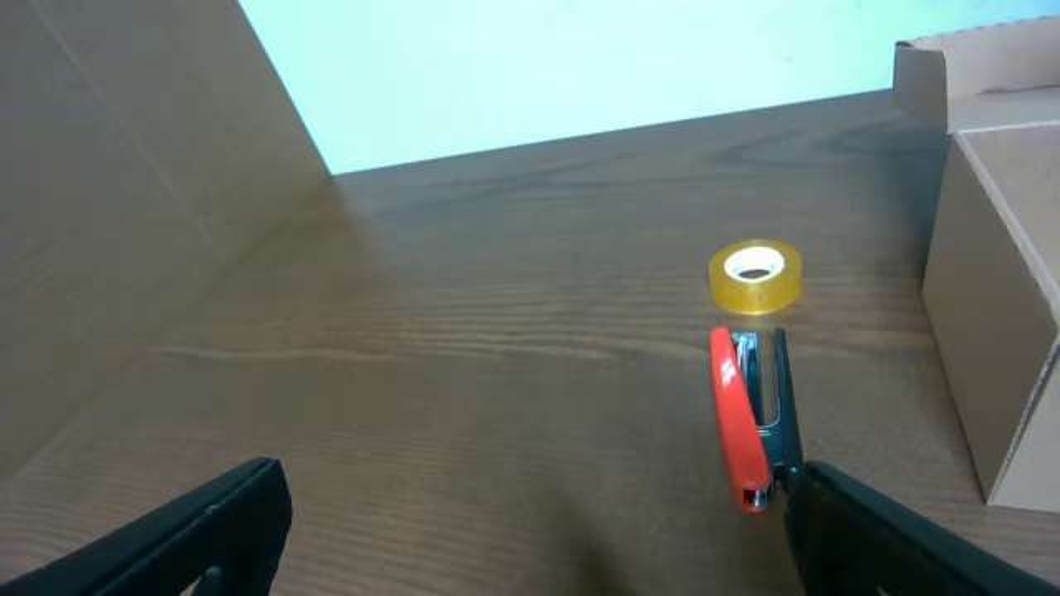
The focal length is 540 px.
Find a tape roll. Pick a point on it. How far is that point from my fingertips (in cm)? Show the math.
Where the fingertips would meet: at (527, 489), depth: about 9.5 cm
Tape roll: at (756, 267), depth: about 34.2 cm
Ahead = object depth - fingertip depth = 34.2 - 9.5 = 24.7 cm
Right of the fingertips: about 14.3 cm
Down from the fingertips: about -5.4 cm
Total distance = sqrt(ahead^2 + right^2 + down^2) = sqrt(24.7^2 + 14.3^2 + (-5.4)^2) = 29.0 cm
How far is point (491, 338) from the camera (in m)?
0.382
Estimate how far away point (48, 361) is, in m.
0.438
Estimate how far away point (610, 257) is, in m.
0.419
